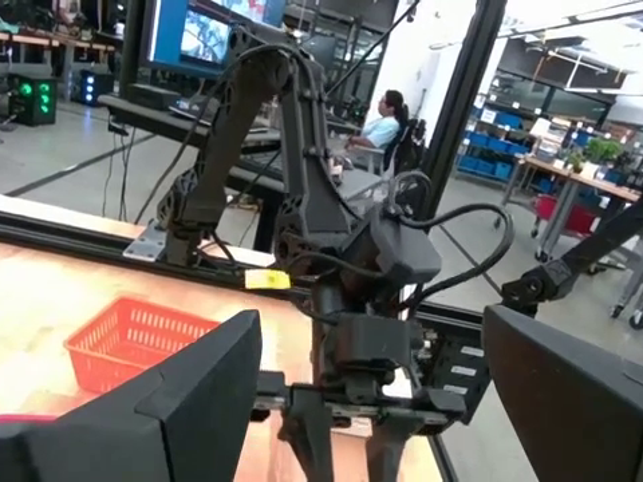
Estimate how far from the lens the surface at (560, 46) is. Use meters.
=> Relative to the camera, the surface at (560, 46) sits at a depth of 4.78 metres.
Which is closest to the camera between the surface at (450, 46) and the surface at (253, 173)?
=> In the depth comparison of the surface at (450, 46) and the surface at (253, 173), the closer one is the surface at (253, 173).
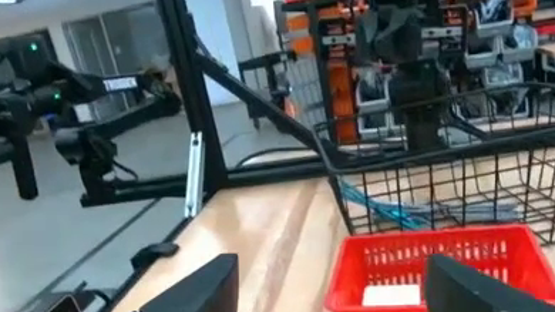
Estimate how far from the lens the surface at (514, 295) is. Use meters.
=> Relative to the camera, the surface at (514, 295) sits at a depth of 0.08 metres.
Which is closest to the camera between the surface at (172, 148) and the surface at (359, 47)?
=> In the depth comparison of the surface at (172, 148) and the surface at (359, 47), the closer one is the surface at (359, 47).
